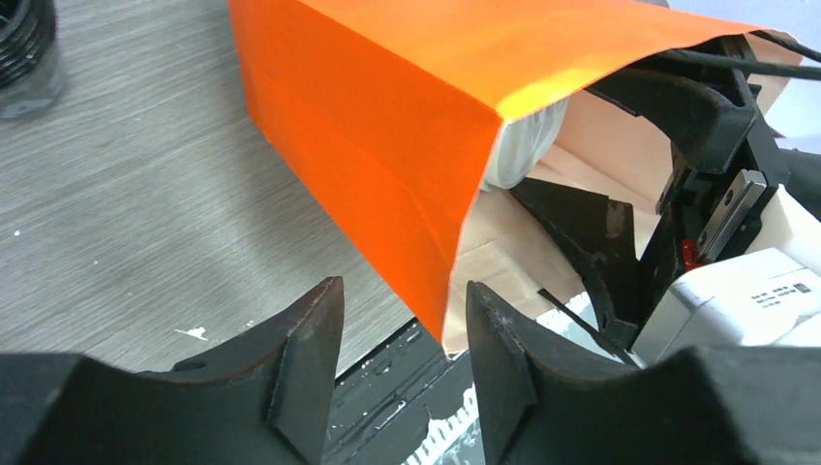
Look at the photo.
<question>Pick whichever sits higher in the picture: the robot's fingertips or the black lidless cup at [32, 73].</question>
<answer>The black lidless cup at [32, 73] is higher in the picture.</answer>
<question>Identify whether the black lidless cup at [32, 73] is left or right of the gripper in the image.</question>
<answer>Left.</answer>
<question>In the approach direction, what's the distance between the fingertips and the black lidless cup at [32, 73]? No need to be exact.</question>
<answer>It's 11 cm.</answer>
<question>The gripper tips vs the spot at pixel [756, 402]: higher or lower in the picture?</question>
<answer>In the picture, the gripper tips appear higher than the spot at pixel [756, 402].</answer>
